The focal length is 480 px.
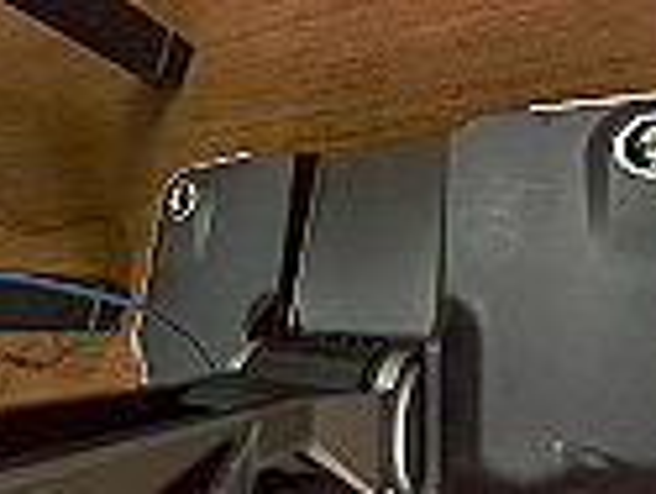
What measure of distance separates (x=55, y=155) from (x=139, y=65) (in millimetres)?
402

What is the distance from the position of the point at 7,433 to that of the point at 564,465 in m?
0.383

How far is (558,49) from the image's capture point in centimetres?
69.1

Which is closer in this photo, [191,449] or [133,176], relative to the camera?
[191,449]

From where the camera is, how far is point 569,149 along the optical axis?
43.3cm

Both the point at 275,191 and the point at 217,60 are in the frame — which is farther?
the point at 217,60

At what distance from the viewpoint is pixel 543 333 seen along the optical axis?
16.05 inches

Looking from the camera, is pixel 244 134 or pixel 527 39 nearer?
pixel 527 39

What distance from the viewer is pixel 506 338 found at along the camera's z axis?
41.8 cm

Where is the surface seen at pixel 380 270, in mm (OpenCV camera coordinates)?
(59, 27, 533)

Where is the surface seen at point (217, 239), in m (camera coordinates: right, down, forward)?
(-0.144, -0.010, 0.623)

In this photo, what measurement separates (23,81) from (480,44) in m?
1.243

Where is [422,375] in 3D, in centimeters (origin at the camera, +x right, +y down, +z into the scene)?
(7.8, 10.7, 39.3)

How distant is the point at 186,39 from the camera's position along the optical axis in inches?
41.22

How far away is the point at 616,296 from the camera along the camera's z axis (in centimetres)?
39.1

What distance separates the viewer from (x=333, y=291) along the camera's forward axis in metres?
0.553

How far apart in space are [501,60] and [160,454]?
2.401 feet

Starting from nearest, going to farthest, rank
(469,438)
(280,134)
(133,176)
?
(469,438) → (280,134) → (133,176)

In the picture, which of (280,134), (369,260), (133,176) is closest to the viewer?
(369,260)

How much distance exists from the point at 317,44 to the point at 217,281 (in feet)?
1.728

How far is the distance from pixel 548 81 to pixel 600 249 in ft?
1.291

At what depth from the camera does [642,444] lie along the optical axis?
36.0 centimetres

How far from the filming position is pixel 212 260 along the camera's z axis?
619 mm
